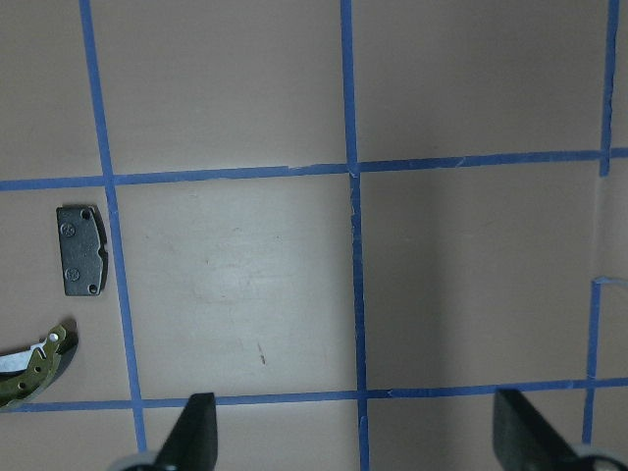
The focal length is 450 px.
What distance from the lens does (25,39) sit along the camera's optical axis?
1.390 ft

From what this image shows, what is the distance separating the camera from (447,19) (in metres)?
0.418

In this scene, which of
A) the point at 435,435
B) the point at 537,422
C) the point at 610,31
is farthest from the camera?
the point at 435,435

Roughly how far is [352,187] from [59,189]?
289 millimetres

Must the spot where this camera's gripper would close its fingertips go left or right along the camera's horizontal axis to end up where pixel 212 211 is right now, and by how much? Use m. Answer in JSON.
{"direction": "left", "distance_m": 0.116}

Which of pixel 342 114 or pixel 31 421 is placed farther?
pixel 31 421

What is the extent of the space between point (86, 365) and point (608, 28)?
0.611m

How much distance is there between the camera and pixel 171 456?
0.361 feet

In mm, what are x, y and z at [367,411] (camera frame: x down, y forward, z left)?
(186, 486, -54)

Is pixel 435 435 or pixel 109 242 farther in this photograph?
pixel 435 435

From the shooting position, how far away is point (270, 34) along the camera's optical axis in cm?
42.2

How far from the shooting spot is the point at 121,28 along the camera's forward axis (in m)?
0.422

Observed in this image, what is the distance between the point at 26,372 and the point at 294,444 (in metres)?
0.285

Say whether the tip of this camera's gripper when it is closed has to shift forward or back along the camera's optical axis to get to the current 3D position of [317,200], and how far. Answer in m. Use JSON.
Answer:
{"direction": "forward", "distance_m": 0.288}

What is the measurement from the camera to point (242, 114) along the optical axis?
1.425ft

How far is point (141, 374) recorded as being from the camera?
48.1cm

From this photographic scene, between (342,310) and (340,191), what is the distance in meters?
0.122

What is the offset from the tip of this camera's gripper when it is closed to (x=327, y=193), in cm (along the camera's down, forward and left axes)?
(-10.0, 28.6, 0.2)

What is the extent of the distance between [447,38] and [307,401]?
38.8 centimetres

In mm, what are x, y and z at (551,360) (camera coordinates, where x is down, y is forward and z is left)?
(129, 474, -246)

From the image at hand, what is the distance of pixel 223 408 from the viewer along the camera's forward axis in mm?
487

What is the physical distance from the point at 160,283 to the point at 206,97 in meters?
0.190

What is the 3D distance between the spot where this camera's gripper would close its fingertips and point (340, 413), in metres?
0.352

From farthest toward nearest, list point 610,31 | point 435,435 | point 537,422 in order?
point 435,435 > point 610,31 > point 537,422

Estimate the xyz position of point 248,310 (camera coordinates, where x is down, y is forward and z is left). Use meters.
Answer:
(0.075, 0.468, 0.070)

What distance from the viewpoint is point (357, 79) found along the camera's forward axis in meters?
0.428

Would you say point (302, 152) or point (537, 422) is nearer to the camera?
point (537, 422)
